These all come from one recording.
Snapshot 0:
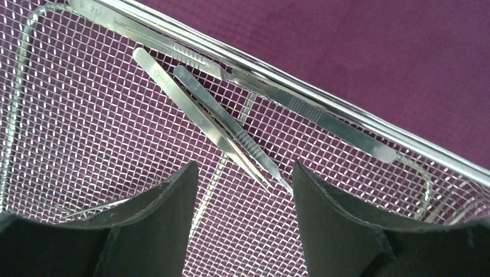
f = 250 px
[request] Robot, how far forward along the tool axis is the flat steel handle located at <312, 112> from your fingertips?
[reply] about 37 millimeters
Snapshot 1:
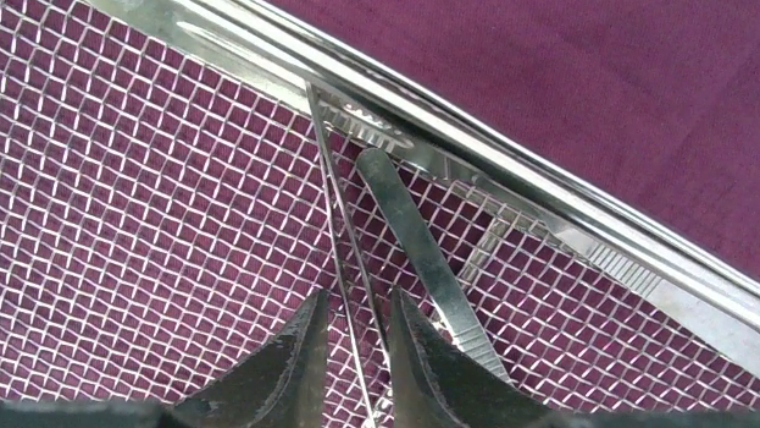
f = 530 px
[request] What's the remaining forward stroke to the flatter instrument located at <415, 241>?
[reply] about 10 millimeters
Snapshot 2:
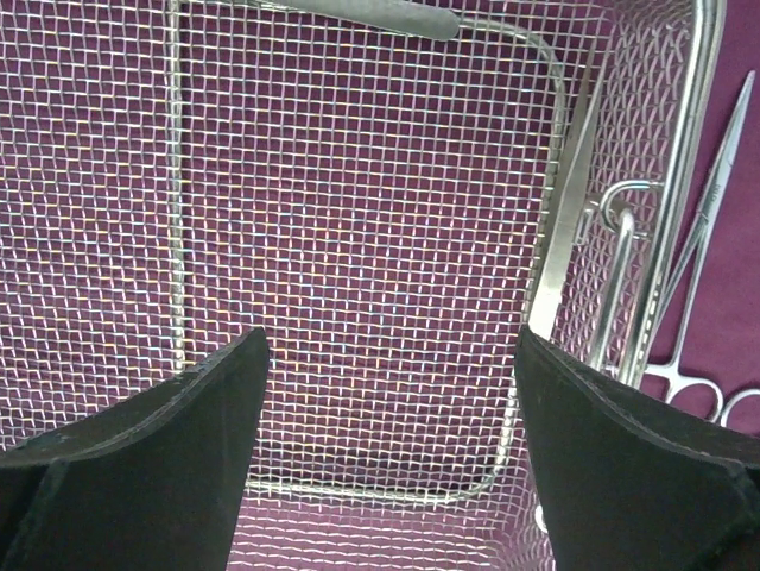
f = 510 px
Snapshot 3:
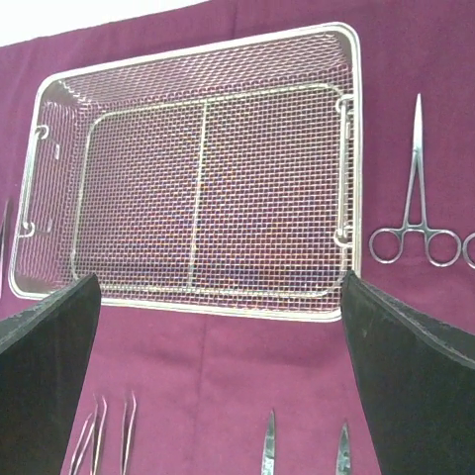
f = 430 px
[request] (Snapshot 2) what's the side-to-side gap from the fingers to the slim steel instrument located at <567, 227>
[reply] right 69 millimeters
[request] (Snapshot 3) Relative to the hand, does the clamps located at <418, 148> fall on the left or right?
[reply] right
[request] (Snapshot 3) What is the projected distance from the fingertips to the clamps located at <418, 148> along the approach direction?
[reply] about 219 millimeters
